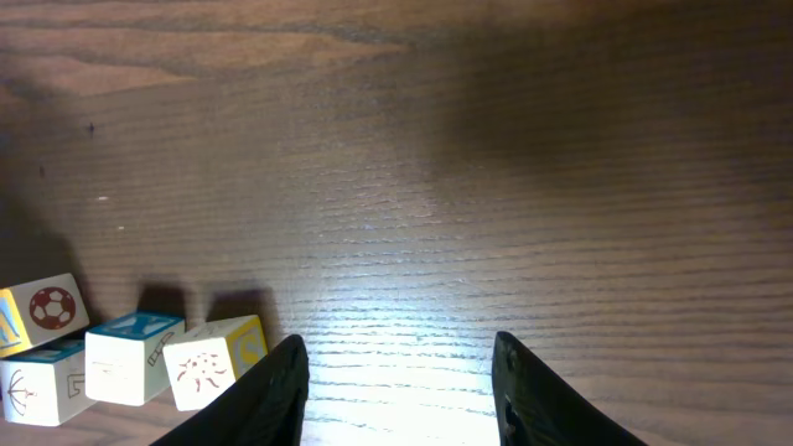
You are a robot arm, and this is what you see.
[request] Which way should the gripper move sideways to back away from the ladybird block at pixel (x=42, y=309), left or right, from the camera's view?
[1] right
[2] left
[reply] 1
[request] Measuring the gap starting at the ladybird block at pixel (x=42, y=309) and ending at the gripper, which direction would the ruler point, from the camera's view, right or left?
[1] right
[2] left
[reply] 1
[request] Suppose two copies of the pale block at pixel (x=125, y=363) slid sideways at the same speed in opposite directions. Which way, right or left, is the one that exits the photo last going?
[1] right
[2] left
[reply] 1
